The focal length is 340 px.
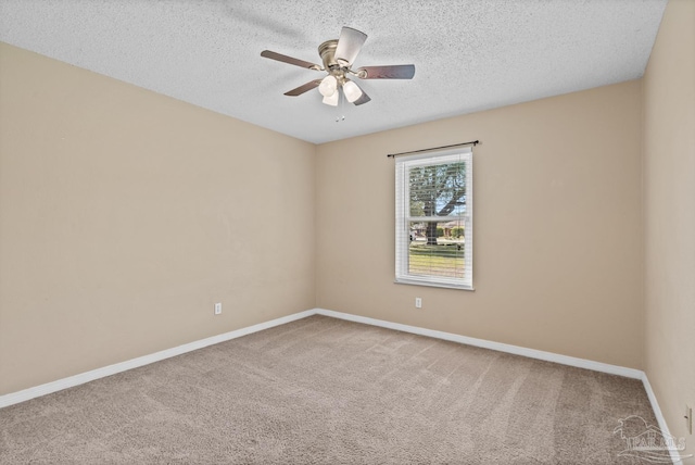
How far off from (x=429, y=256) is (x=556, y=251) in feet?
4.52

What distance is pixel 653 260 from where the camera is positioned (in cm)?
247

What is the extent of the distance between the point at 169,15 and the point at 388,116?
7.89 ft

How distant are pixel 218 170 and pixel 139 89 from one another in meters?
1.05

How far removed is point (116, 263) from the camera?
300cm

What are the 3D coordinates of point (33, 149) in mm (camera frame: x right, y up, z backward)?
(-2384, 630, -2541)

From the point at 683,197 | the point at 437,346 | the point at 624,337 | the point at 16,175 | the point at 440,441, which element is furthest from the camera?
the point at 437,346

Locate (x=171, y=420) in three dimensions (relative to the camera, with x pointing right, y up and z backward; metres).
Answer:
(-1.18, -1.26, -2.24)

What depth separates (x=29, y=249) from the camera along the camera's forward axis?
2.53 m

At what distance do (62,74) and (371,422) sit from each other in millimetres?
3547

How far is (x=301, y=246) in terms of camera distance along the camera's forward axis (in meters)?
4.93

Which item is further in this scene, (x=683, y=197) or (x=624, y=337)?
(x=624, y=337)

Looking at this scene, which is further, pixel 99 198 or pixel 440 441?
pixel 99 198

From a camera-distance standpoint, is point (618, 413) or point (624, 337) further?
point (624, 337)

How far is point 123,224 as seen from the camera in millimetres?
3045

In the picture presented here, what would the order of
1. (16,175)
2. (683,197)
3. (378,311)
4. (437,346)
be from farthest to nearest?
(378,311), (437,346), (16,175), (683,197)

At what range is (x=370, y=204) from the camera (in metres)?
4.59

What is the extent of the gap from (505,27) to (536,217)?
187cm

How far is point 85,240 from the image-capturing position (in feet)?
9.23

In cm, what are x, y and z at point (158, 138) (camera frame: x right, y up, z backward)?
(-186, 92, -329)

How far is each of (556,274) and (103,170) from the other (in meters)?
4.28

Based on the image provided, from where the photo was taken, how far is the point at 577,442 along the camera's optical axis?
201cm

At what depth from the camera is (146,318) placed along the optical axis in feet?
10.5
